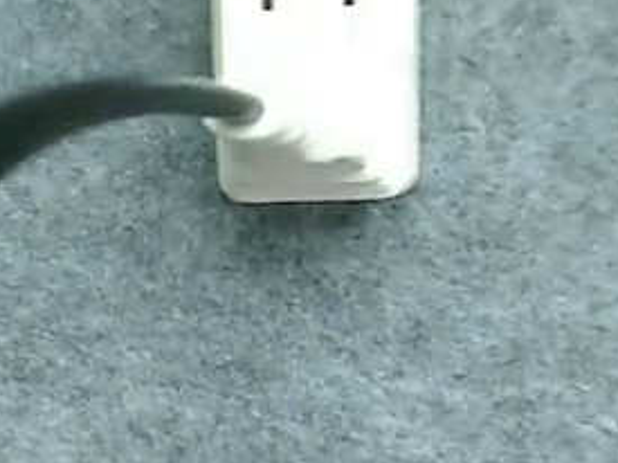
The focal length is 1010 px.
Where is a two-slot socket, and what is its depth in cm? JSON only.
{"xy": [313, 30], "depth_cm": 14.0}
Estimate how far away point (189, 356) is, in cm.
18.1
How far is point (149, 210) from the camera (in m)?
0.176
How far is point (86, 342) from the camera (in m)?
0.184
